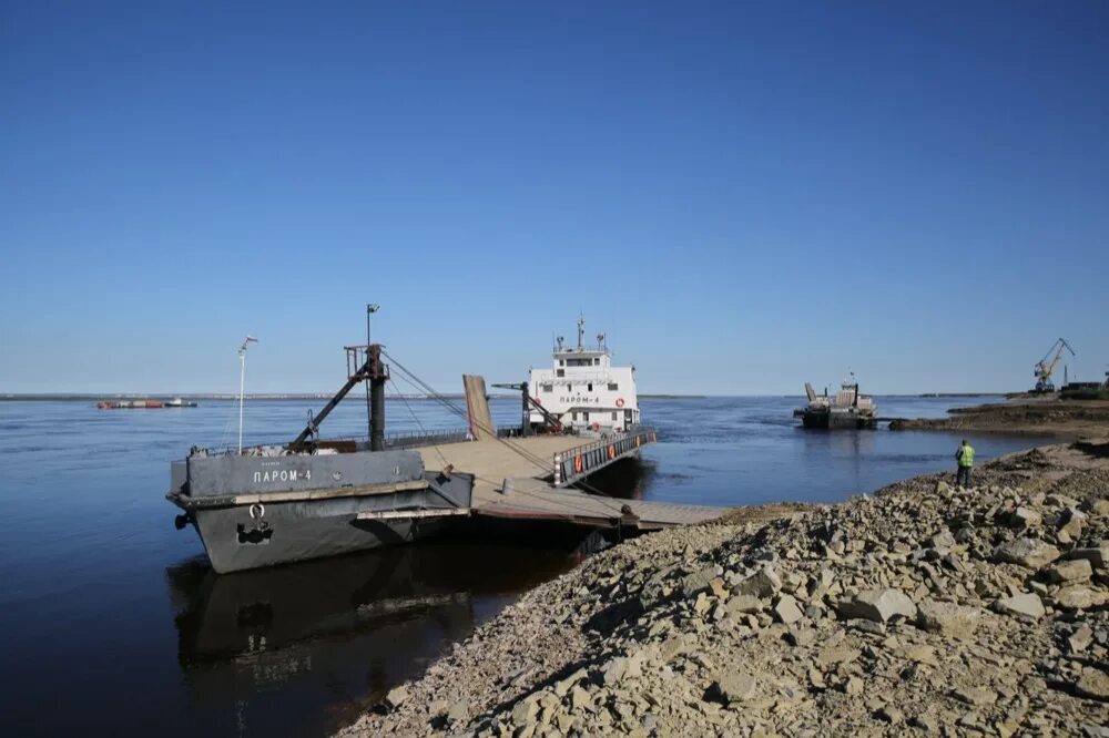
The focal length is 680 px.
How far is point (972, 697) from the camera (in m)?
4.88
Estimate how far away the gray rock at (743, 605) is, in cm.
675.4
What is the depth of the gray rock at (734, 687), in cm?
530.1
